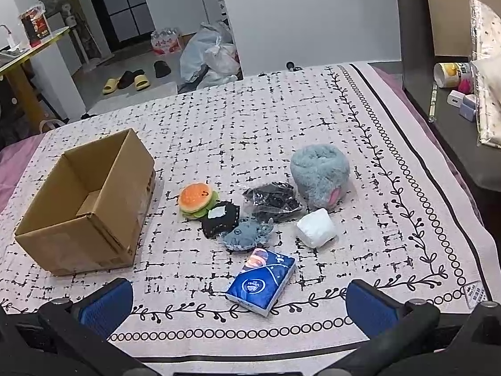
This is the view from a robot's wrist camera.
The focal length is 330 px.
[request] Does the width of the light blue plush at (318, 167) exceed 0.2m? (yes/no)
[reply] no
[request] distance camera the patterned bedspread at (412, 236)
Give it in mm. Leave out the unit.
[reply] 350
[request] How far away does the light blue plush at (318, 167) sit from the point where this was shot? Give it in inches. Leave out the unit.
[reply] 15.9
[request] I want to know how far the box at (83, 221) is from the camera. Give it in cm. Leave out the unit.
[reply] 34.4
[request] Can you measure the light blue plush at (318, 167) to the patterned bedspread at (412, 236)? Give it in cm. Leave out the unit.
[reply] 14.3
